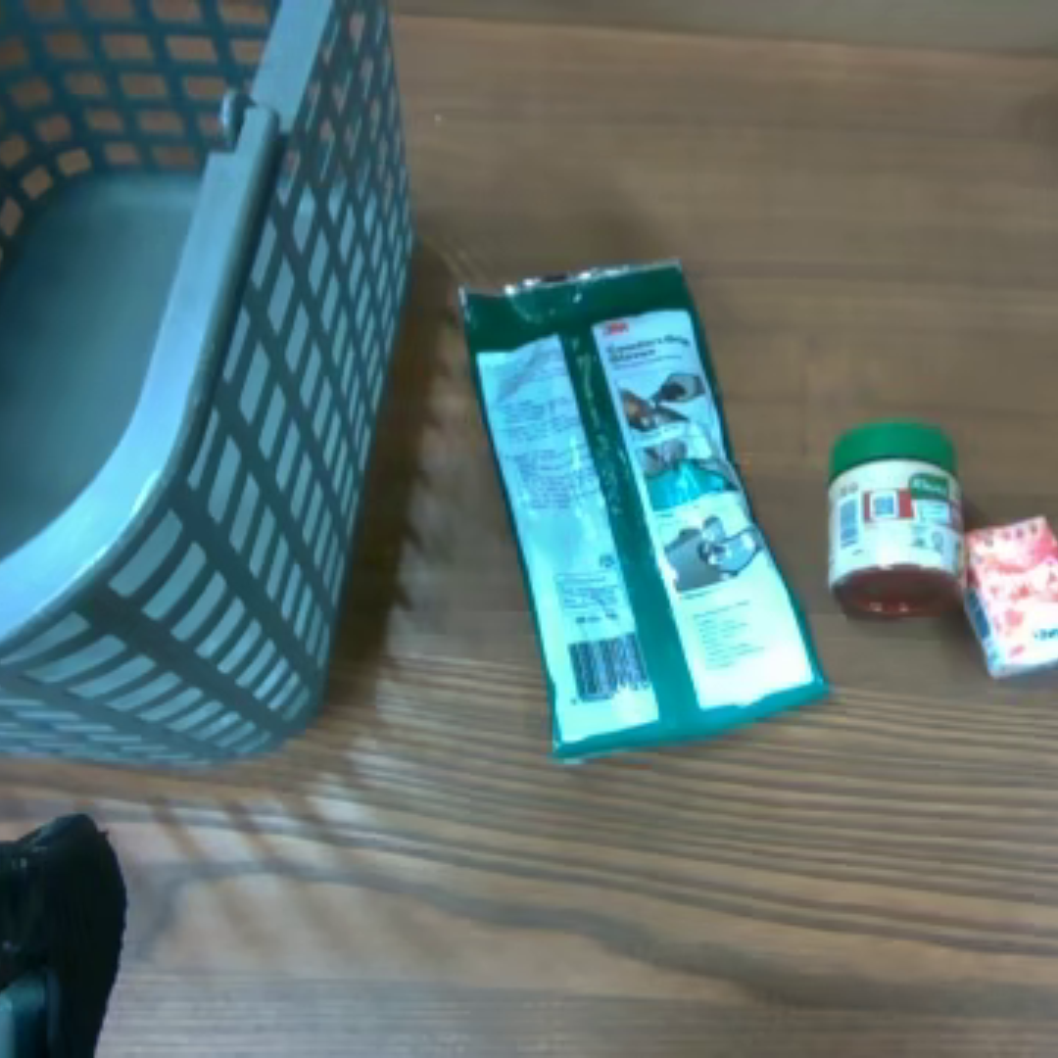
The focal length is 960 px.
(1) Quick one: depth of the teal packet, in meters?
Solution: 0.486
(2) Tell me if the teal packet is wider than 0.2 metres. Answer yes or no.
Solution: no
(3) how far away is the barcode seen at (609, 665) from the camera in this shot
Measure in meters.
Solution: 0.473
